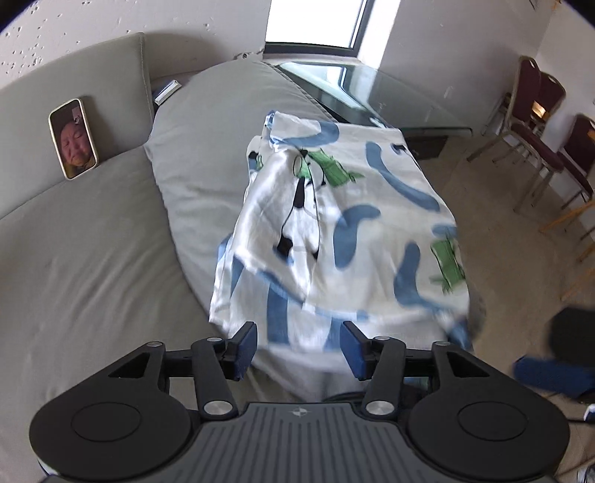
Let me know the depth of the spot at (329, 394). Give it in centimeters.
22
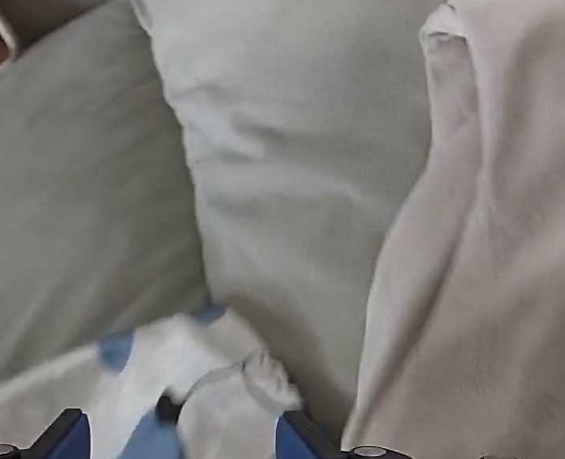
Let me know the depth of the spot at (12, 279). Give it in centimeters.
36
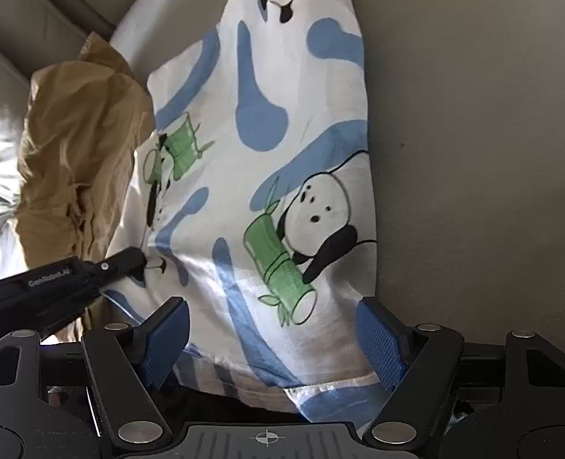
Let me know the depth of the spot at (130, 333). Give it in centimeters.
10
